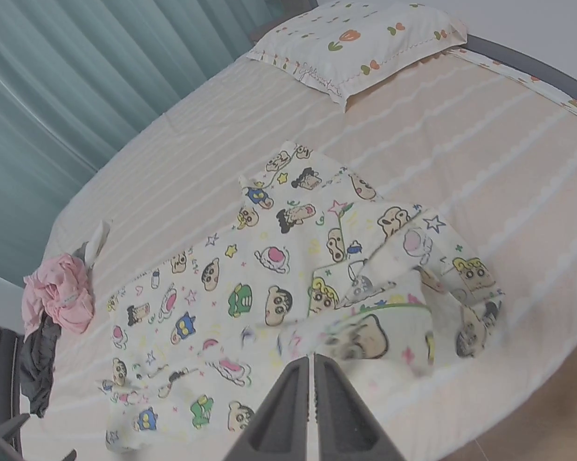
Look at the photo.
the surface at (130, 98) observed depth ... 118.7cm
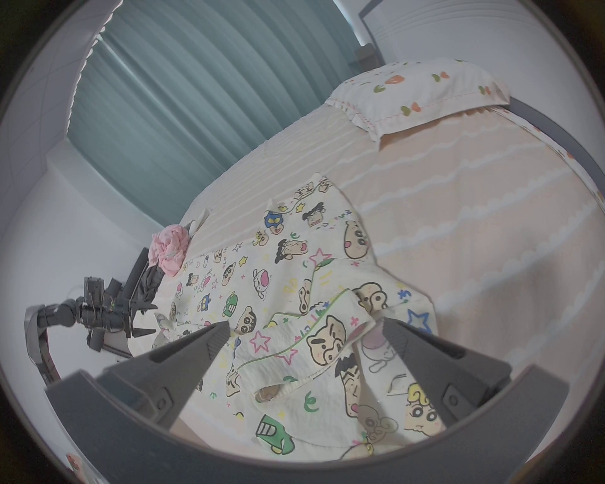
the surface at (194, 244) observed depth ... 59.7cm
